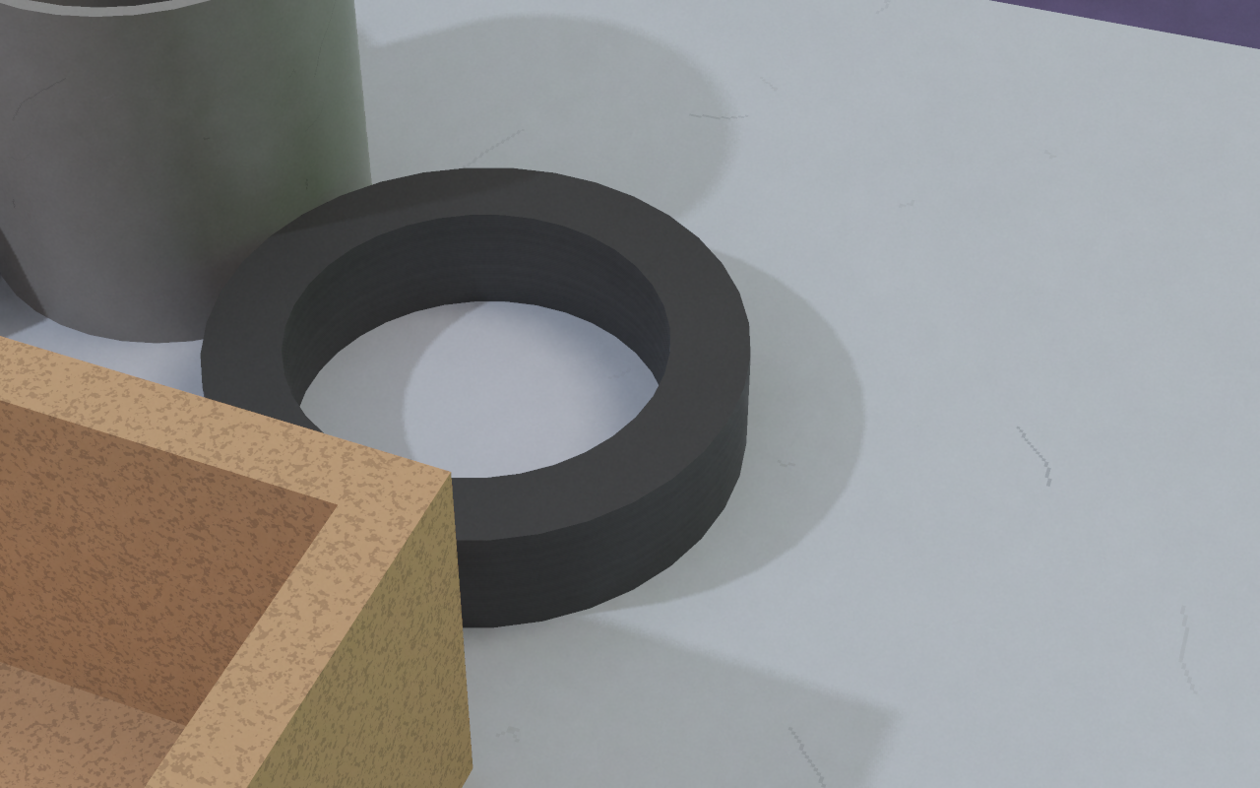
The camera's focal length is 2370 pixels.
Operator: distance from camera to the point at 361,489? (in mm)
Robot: 364
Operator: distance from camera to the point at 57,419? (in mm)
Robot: 375
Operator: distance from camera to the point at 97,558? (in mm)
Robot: 397
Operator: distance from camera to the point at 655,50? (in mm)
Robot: 574
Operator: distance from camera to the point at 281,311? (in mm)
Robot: 470
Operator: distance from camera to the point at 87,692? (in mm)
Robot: 427
